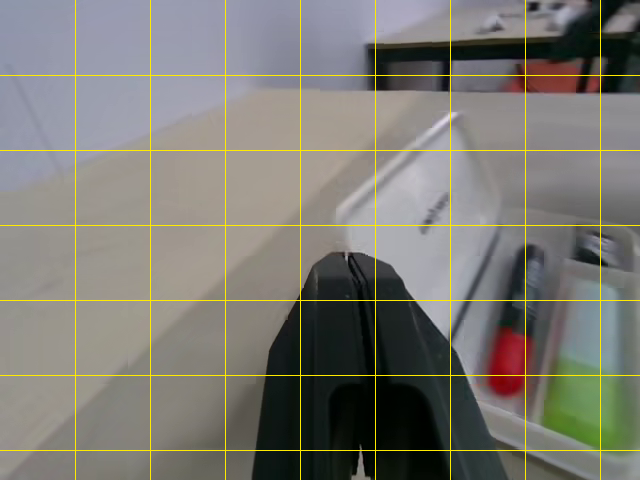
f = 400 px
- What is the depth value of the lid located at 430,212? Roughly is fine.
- approximately 23 cm
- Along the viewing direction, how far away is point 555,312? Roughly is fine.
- approximately 22 cm
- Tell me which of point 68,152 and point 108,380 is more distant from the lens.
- point 68,152
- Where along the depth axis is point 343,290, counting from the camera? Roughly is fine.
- approximately 7 cm
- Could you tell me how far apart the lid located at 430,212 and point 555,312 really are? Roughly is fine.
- approximately 9 cm
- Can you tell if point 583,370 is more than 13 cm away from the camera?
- yes
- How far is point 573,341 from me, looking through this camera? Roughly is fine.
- approximately 20 cm
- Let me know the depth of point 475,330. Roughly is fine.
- approximately 21 cm
